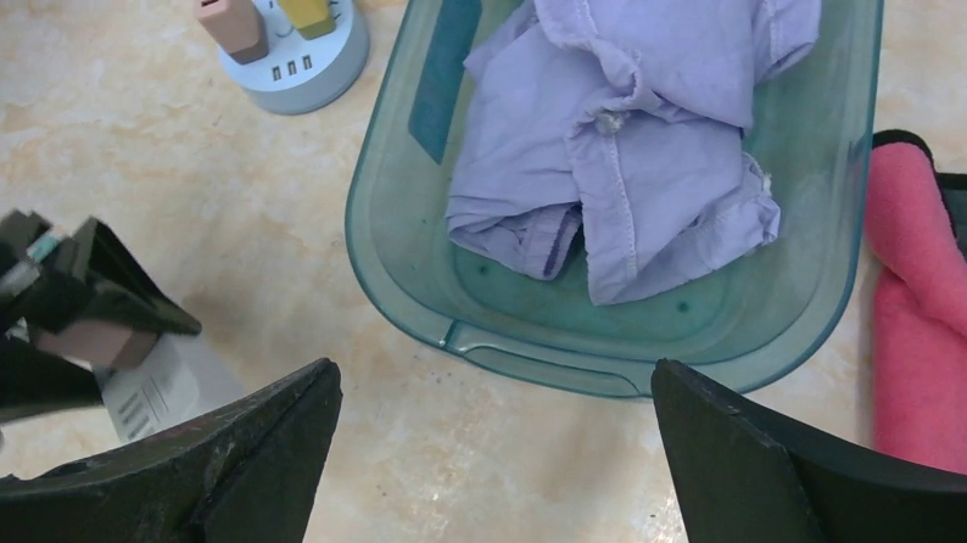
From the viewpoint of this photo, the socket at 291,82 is 37.4 cm away.
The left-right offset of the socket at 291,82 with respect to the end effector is 15.4 cm left.
